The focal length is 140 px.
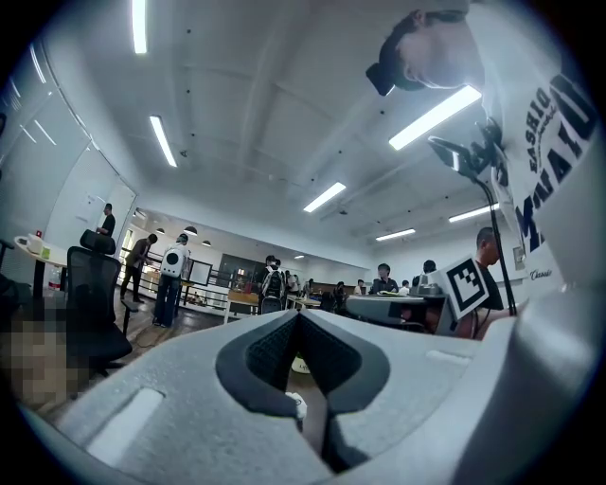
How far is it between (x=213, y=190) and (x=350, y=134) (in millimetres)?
3569

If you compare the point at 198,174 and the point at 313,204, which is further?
the point at 198,174

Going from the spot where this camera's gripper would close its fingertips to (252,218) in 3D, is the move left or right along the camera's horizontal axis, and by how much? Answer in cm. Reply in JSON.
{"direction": "left", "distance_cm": 135.7}

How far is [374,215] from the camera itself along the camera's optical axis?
13.076ft

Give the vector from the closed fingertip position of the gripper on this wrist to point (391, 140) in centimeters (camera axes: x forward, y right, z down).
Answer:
(118.7, 104.0, -121.6)

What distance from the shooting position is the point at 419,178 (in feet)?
7.787

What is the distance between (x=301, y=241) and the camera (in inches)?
170.76

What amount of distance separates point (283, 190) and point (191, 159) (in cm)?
268.7

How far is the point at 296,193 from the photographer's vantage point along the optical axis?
391.4 centimetres

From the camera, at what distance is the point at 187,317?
229.4cm

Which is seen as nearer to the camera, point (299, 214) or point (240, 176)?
point (240, 176)

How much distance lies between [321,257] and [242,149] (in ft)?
12.077

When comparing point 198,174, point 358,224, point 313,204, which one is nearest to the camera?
point 313,204

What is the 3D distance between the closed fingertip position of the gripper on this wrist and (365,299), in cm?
10.1

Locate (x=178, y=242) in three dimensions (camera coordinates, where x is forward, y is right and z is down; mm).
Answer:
(2022, -2107, 22)

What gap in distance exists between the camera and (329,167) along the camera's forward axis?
287.6cm

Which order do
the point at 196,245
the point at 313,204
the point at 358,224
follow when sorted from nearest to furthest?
the point at 313,204 → the point at 358,224 → the point at 196,245

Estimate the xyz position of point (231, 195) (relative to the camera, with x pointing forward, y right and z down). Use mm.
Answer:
(3651, -1930, -1255)

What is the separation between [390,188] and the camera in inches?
113.78

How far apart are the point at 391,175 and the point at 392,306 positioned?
3366 millimetres

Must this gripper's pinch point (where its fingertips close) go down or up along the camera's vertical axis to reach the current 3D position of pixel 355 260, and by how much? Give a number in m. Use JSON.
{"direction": "down", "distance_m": 0.710}

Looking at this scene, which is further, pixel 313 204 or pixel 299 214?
pixel 299 214

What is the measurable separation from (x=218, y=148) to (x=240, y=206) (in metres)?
1.576

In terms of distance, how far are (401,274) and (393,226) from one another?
170.9 centimetres

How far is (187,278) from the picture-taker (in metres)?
2.273

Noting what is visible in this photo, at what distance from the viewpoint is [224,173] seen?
135.50 inches

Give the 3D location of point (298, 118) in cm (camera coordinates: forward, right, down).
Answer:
(201.3, -4.0, -208.8)
